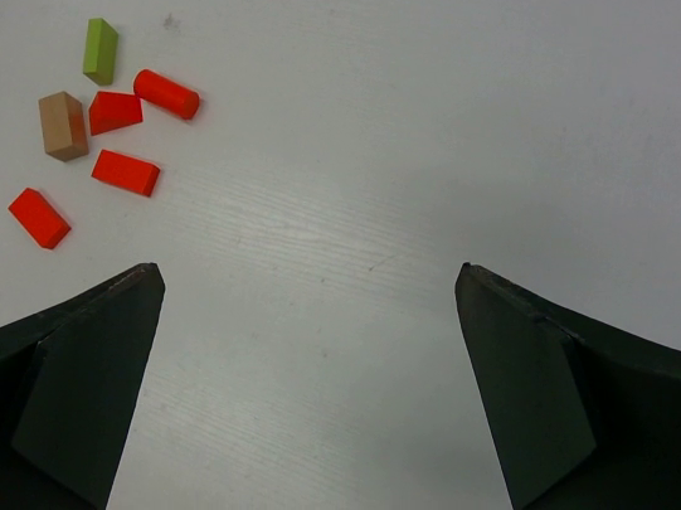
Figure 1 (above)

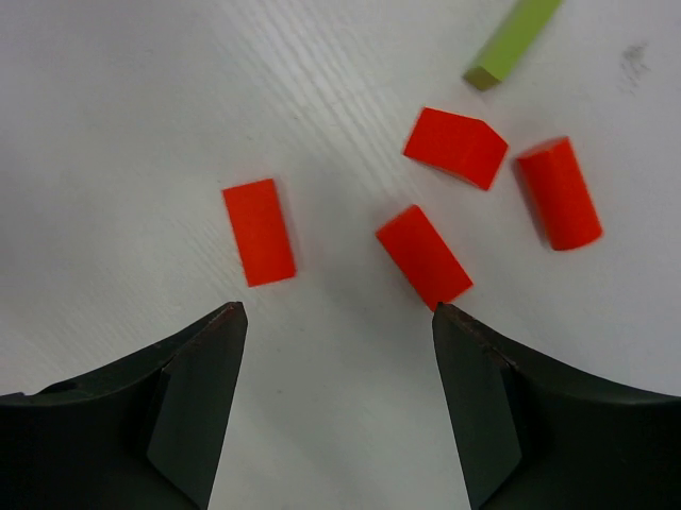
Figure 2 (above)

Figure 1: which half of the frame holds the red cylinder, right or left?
left

